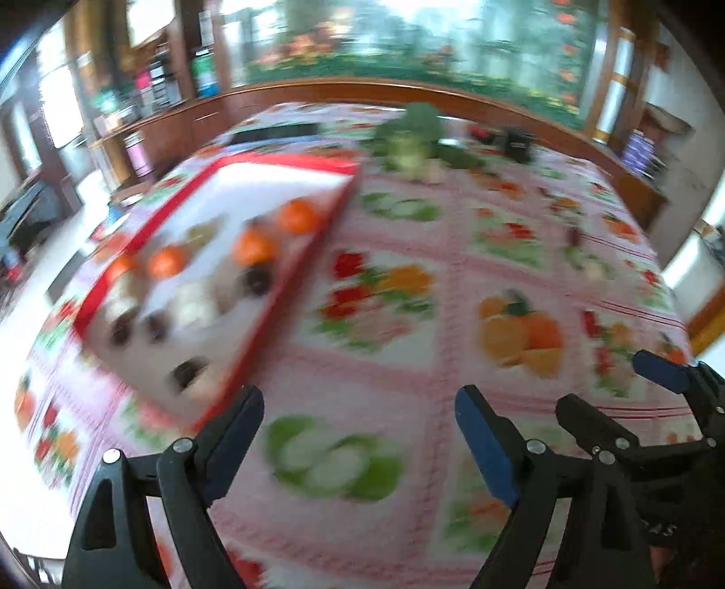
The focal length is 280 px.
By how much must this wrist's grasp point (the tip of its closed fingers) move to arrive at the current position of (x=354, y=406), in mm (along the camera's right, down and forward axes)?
(-2, 24, 37)

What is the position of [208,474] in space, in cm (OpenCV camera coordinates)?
(-4.3, 4.7, 6.2)

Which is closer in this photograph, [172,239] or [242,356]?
[242,356]

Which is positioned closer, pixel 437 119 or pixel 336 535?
pixel 336 535

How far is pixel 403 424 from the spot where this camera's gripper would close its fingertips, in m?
0.054

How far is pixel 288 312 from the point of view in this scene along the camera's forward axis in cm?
20.5

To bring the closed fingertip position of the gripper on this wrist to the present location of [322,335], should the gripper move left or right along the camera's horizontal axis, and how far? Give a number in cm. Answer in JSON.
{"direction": "left", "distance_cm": 2.5}

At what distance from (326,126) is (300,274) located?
379 mm

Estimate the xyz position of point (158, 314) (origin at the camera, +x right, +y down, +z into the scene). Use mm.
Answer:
(-174, 2, 198)

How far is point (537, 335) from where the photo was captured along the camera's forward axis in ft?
0.643

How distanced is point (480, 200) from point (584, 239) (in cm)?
16.2

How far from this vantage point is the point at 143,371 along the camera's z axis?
169mm

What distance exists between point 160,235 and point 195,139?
1294 mm

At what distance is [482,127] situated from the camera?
40.6 centimetres

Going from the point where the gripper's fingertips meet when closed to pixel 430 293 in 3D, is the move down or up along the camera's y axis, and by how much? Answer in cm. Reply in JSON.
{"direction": "up", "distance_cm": 4.9}

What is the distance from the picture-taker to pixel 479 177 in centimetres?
33.1

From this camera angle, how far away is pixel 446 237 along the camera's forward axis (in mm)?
255

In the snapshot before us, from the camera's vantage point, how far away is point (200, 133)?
3.432 ft

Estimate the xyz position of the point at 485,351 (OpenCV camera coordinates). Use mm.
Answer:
(94, 29, 189)

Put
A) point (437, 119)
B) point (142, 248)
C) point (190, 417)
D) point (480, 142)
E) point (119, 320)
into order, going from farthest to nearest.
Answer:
1. point (480, 142)
2. point (437, 119)
3. point (142, 248)
4. point (119, 320)
5. point (190, 417)

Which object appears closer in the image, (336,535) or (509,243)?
(336,535)

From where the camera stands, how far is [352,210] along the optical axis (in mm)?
274

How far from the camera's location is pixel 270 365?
0.594 ft

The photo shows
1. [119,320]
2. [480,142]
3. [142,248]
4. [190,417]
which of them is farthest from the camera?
[480,142]

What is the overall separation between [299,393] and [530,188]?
41.8cm

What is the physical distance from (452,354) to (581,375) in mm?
123

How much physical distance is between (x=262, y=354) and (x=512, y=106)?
1352 mm
